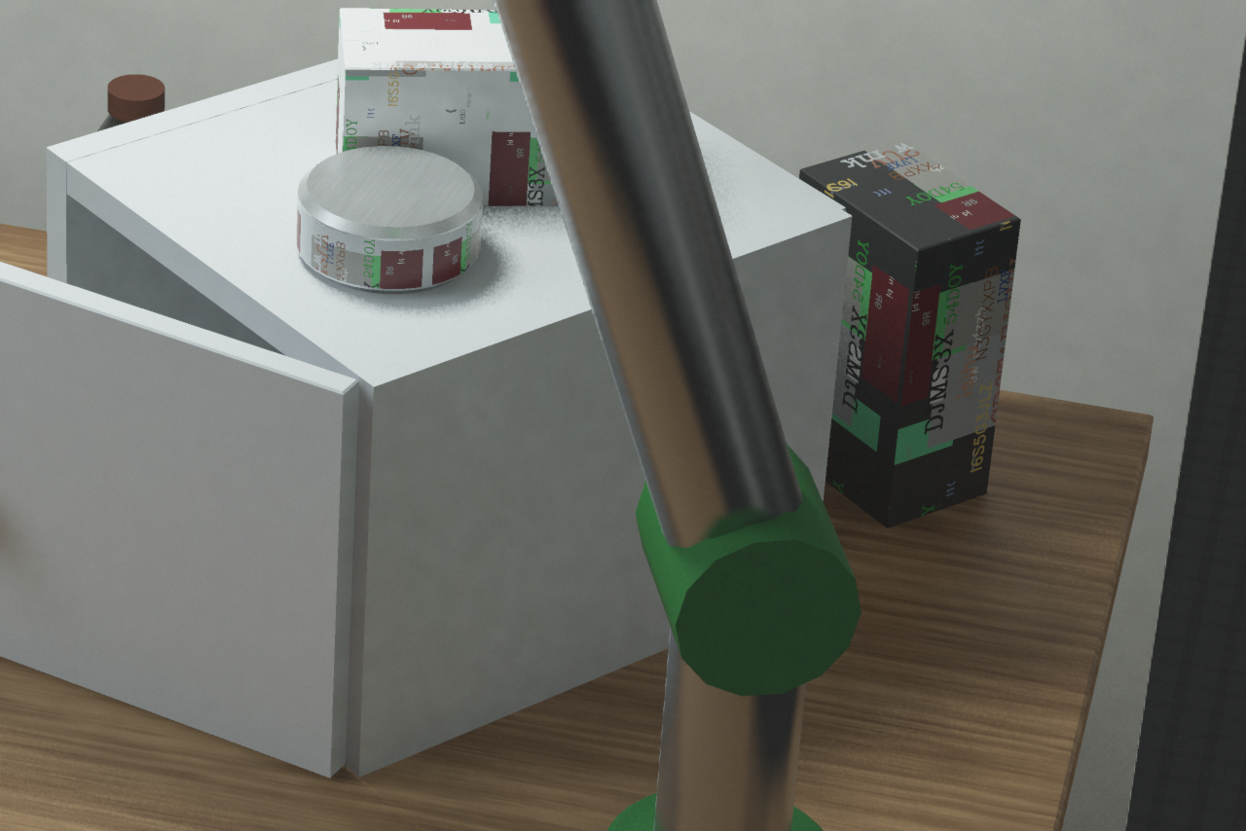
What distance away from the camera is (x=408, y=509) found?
6.569 feet

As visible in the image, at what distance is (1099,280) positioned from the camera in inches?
102.95

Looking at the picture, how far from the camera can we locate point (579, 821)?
2.045m

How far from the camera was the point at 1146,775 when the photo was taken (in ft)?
12.151

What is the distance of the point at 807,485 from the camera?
6.234ft

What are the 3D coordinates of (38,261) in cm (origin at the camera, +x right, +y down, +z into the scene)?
(-32.3, -8.5, 245.1)

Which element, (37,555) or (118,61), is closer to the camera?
(37,555)

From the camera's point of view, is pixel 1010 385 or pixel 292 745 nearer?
pixel 292 745

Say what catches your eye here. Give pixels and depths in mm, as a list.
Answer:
- box (916, 332): 2214 mm

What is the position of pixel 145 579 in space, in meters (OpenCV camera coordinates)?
(-0.221, 0.076, 2.055)

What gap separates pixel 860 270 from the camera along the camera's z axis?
223.1cm

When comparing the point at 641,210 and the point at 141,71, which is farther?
the point at 141,71

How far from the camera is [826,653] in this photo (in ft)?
6.155

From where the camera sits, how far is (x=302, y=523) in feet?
6.539

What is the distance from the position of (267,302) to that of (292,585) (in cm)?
12.9

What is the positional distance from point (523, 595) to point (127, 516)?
189 mm

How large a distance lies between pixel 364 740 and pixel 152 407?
0.187 meters

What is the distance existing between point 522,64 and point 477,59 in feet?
1.099
